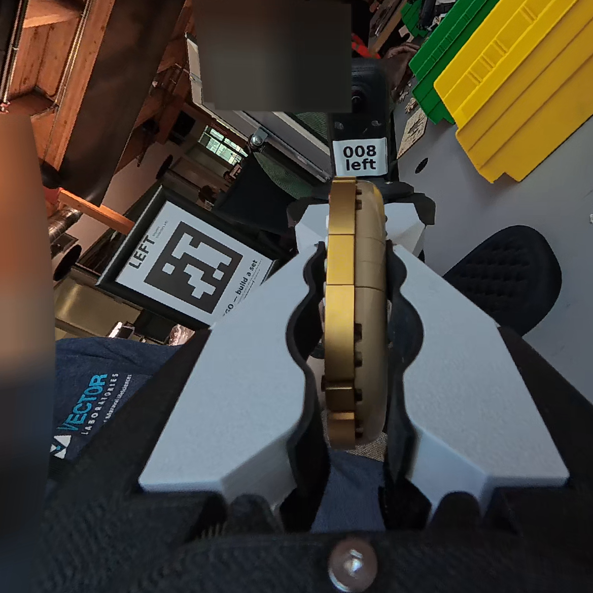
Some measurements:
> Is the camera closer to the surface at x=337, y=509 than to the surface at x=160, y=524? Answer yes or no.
No.
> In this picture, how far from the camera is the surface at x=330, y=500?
Roughly 366mm.
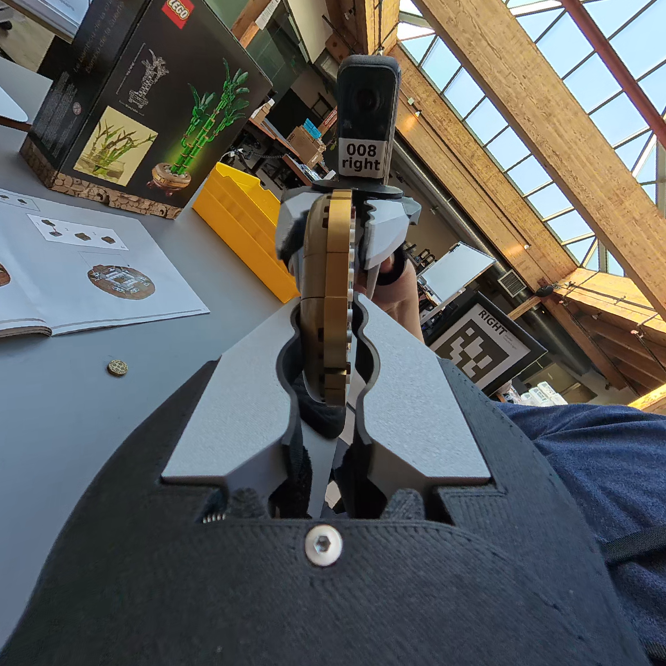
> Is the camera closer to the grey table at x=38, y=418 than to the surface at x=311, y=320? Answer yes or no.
No.
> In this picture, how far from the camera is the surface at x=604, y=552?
Roughly 237mm.
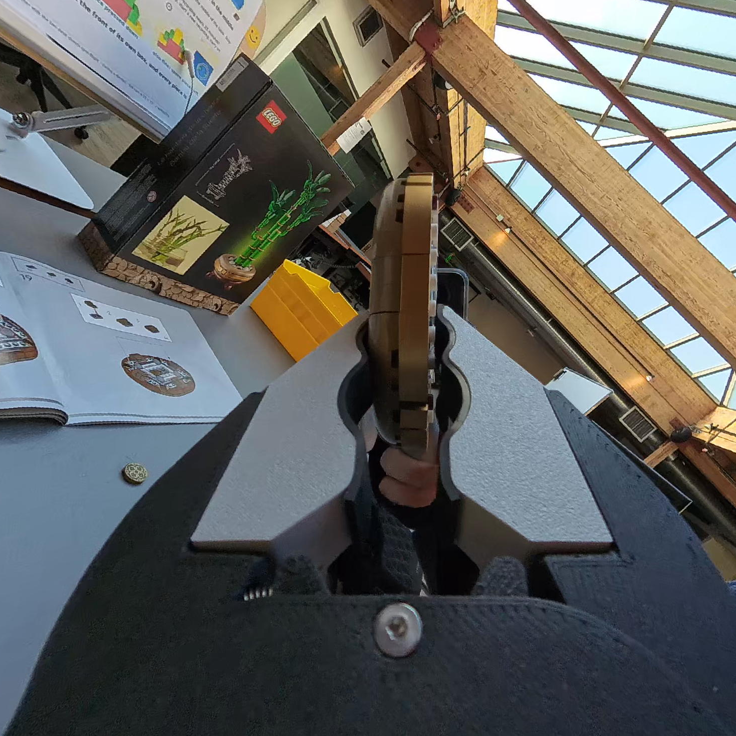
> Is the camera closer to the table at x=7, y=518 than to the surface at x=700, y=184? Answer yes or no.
Yes.
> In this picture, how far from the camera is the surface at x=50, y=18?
Roughly 353mm.
